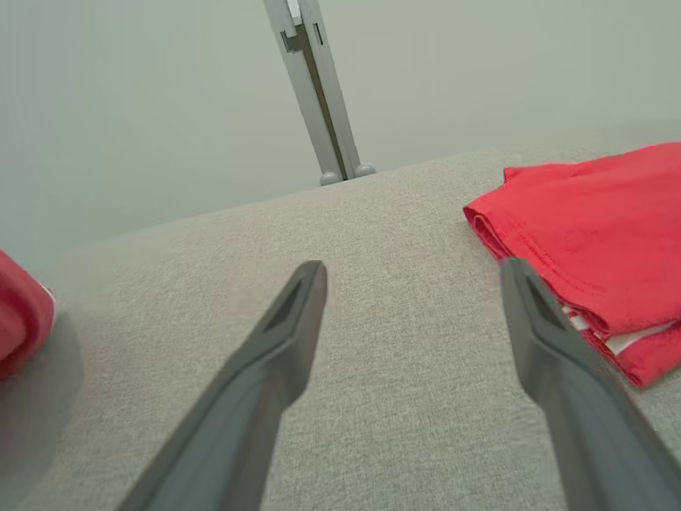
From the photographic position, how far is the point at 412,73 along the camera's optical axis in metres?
0.77

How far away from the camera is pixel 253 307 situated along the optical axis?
329 mm

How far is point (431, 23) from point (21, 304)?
0.69 m

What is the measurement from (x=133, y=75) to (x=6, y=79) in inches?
8.61

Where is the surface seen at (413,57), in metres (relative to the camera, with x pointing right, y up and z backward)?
(0.130, 0.351, -0.759)

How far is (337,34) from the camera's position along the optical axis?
0.75 metres

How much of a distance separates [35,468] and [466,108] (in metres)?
0.78

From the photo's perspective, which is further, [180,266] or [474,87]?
[474,87]

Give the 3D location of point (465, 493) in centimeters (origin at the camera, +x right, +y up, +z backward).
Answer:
(5.5, -10.4, -19.0)

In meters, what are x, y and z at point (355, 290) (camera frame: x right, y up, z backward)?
(0.012, -0.025, -0.313)

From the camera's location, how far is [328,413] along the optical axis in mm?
240

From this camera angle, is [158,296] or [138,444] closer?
[138,444]

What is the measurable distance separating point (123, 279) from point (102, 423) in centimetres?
17.5

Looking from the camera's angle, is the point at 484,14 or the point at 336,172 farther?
the point at 336,172

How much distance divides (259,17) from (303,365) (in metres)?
0.79

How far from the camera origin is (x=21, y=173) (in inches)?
35.45

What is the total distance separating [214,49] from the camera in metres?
0.77

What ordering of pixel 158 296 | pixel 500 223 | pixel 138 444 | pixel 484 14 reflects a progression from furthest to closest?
1. pixel 484 14
2. pixel 158 296
3. pixel 500 223
4. pixel 138 444

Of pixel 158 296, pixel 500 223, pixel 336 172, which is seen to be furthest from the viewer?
pixel 336 172

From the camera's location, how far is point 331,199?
45.3cm

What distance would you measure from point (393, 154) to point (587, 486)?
0.84 m

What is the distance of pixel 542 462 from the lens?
0.620ft

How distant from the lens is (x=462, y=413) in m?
0.22
